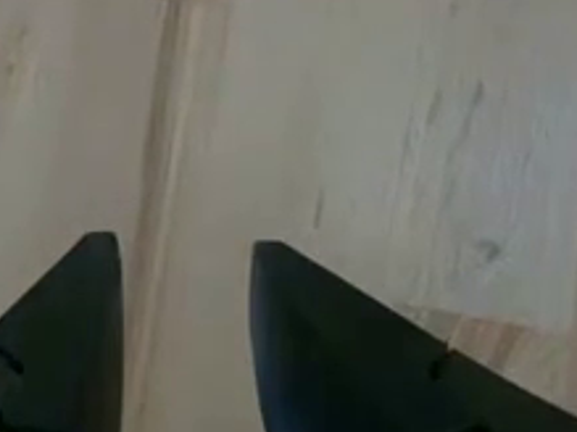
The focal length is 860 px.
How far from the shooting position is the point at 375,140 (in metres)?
0.21

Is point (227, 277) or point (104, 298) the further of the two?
point (227, 277)

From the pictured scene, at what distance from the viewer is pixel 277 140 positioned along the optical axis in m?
0.21

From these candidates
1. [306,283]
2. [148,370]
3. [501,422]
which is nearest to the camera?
[501,422]

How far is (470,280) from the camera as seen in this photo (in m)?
0.21

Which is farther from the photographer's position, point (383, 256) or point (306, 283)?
point (383, 256)

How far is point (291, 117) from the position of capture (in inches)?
8.26

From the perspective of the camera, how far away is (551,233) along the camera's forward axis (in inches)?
8.32

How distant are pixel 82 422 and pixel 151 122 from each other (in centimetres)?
14.9

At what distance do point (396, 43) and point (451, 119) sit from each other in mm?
22

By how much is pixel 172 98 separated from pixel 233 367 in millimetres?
66

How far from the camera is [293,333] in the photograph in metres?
0.09

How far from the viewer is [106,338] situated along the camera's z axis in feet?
0.26

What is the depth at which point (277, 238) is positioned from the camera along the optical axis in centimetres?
20.9

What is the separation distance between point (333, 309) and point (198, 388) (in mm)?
125

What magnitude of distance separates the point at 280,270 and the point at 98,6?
0.13 m

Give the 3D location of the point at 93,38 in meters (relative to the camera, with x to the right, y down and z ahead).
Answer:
(-0.049, -0.045, 0.209)

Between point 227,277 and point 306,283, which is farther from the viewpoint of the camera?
point 227,277

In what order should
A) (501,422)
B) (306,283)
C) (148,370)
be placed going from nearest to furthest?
1. (501,422)
2. (306,283)
3. (148,370)

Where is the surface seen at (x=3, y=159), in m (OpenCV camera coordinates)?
(-0.071, -0.014, 0.206)

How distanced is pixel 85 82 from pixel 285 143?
52 millimetres

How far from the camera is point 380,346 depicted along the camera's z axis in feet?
0.26

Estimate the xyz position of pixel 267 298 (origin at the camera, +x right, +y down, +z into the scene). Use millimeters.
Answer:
(-3, 9, 97)
